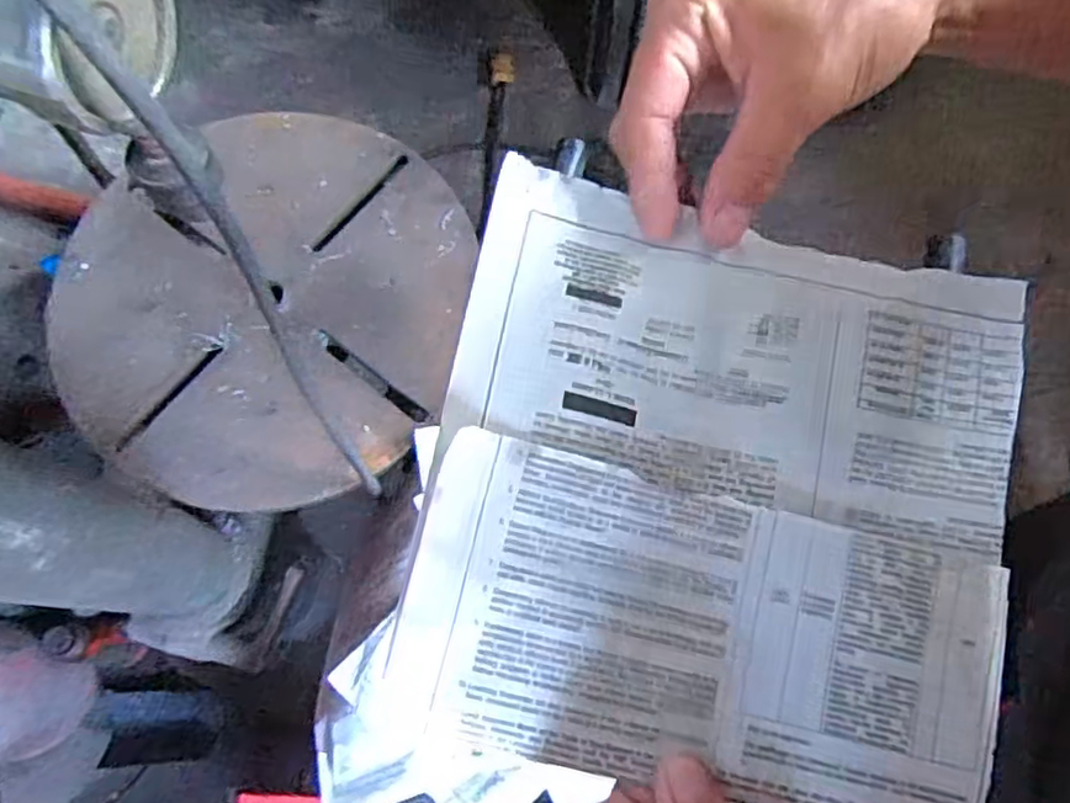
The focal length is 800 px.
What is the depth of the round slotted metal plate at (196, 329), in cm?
74.0
